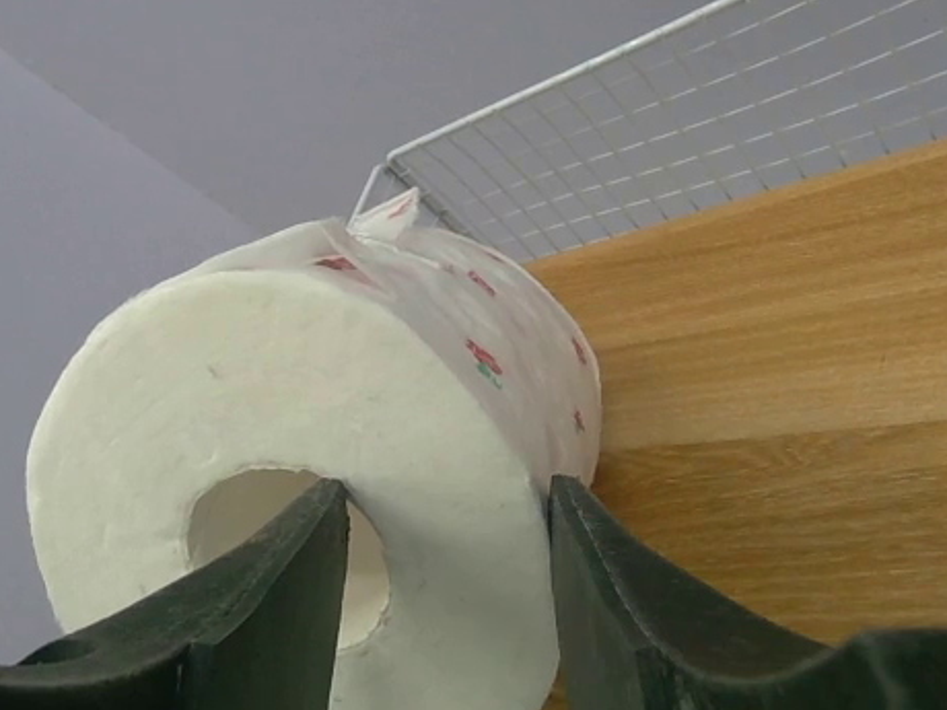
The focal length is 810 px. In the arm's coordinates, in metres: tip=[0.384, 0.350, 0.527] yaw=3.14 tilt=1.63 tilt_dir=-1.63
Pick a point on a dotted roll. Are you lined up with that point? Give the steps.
Dotted roll: pixel (227, 377)
Where the gripper would land if lowered vertically: (445, 498)
Offset right in the image: about -0.015 m
Offset up in the image: about 0.011 m
Image right, in the arm's axes = (cos(yaw), sin(yaw)) = (cos(3.14), sin(3.14)) = (-1.000, 0.002)
Image up, in the arm's axes = (-sin(yaw), cos(yaw)) = (-0.002, -1.000)
Move = offset right * image right + offset up * image up = -0.015 * (-1.000, 0.002) + 0.011 * (-0.002, -1.000) = (0.015, -0.011) m
Goal = tip + move = (0.384, 0.350) + (0.015, -0.011) = (0.399, 0.339) m
Distance to move = sqrt(0.015^2 + (-0.011)^2) = 0.019 m
Lined up (within 0.02 m)? 0.019 < 0.02, so yes
